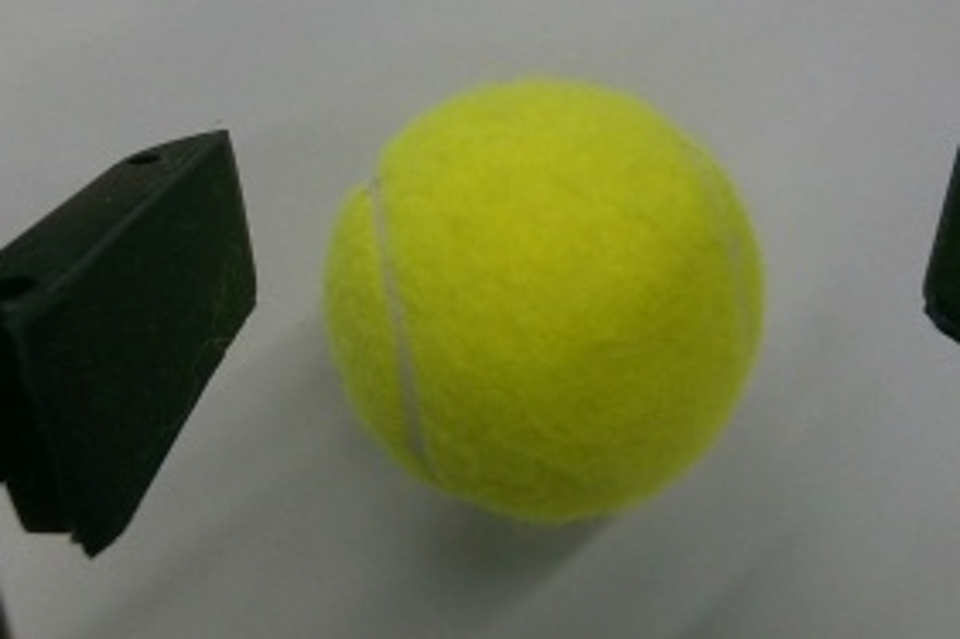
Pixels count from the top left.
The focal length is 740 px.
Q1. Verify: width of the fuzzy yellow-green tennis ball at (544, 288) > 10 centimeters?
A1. no

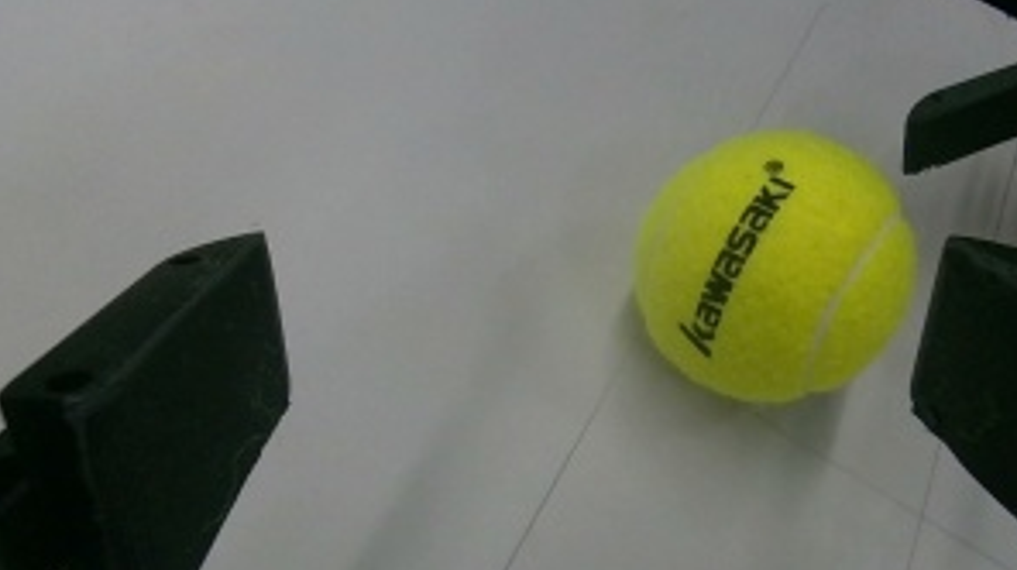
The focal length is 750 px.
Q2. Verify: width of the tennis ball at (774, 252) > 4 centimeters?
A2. yes

